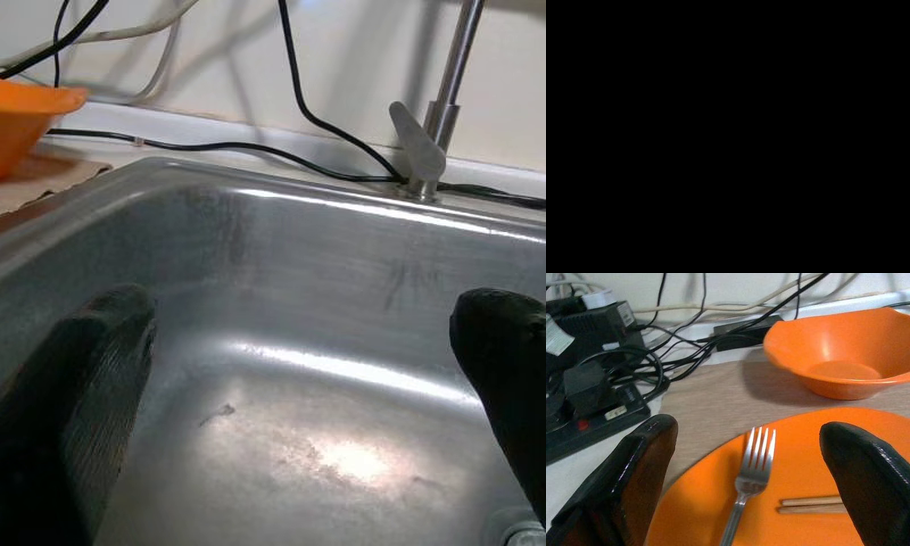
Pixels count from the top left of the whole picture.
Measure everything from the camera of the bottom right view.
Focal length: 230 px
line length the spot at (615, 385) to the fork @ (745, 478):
27 centimeters
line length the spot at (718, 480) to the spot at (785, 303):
33 centimeters
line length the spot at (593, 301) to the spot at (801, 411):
36 centimeters
